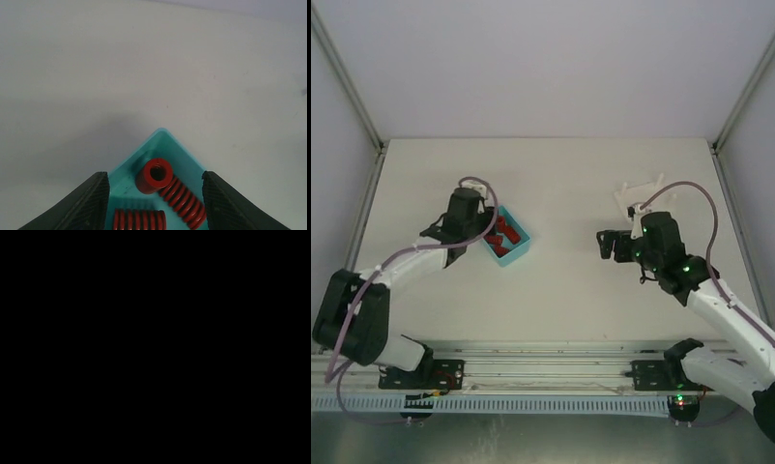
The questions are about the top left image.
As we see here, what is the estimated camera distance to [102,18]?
1.128 ft

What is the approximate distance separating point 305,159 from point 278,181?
0.077 meters

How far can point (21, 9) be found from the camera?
1.013 feet

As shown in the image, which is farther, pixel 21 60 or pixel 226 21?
pixel 226 21

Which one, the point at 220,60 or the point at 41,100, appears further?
the point at 220,60

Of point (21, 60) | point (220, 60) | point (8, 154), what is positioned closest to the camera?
point (8, 154)

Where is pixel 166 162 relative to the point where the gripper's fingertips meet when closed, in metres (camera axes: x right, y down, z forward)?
(0.014, 0.012, 0.097)

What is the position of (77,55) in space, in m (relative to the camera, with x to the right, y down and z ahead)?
(-0.118, -0.096, 0.292)

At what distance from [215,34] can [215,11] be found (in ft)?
0.294

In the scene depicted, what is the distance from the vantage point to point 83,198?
7.1 cm

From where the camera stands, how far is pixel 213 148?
0.273m

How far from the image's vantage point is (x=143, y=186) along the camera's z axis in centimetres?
19.4

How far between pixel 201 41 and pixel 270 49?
0.179m

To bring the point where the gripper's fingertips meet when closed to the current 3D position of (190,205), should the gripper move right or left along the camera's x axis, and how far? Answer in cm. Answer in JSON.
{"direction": "right", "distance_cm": 3.9}

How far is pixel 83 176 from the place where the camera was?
21.6 centimetres

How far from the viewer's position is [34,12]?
31.3 cm

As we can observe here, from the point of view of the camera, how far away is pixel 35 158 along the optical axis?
0.697ft

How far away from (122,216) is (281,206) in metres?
0.221

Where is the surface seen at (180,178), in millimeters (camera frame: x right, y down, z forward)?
(31, 70, 216)

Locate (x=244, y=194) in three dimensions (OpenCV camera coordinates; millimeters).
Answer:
(124, 105, 251)

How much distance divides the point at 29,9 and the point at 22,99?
17.8cm

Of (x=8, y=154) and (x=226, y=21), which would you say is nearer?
(x=8, y=154)

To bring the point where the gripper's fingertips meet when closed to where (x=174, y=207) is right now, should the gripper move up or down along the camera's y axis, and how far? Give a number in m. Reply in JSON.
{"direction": "down", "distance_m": 0.064}

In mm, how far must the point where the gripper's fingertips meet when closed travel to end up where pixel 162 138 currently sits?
104

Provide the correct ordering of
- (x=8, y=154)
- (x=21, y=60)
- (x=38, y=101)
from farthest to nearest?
(x=21, y=60) > (x=38, y=101) > (x=8, y=154)

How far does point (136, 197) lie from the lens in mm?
215

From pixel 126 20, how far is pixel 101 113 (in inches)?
8.12
